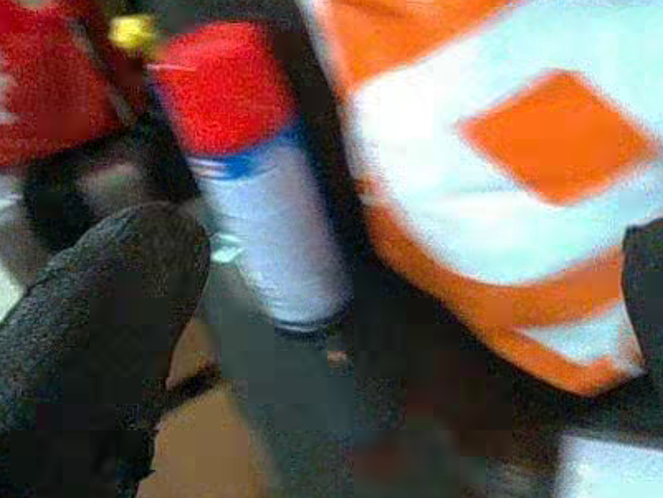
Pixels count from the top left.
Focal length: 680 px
Work out how far the surface at x=23, y=368 is from the camera's viewpoint. A rough figure will do. Spell it out.
Six centimetres.
Depth-wise, which is further back, the surface at x=262, y=252 or the surface at x=123, y=273?
The surface at x=262, y=252.
distance from the surface at x=262, y=252 to the surface at x=123, y=273? A rough figure will do. Spell it out.
Twenty-nine centimetres.
Does the gap between the lens and the surface at x=544, y=68 exceed 10 centimetres? Reply YES or NO.
YES.
Is the surface at x=80, y=272 farther from the camera than the surface at x=248, y=341, or is it the other way around?
The surface at x=248, y=341.
If I'm looking through this camera, how far away is the surface at x=86, y=445? A rough figure will do. Spell it out.
Seven centimetres.
